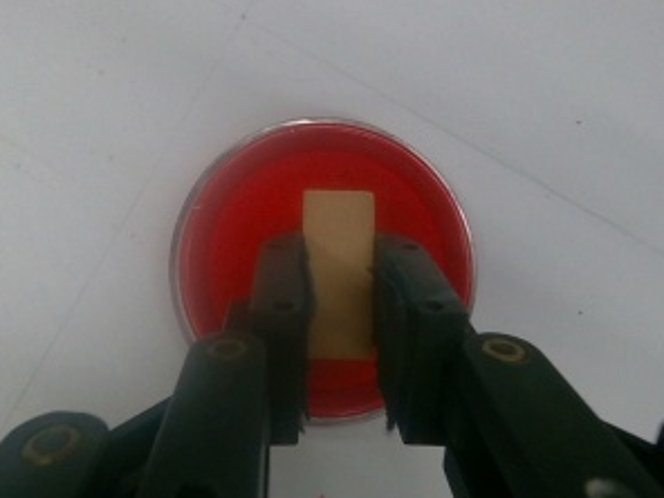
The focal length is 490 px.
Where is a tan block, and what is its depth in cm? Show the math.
Pixel: (339, 270)
Endpoints: (339, 191), (339, 360)
Size in pixels = 360 - 191 = 169 px
Physical size ~ 3.3 cm
Depth = focal length * physical size / size in pixels = 490 * 3.3 / 169 = 9.6 cm
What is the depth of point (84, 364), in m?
0.13
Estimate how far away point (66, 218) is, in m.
0.14
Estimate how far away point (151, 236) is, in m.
0.14
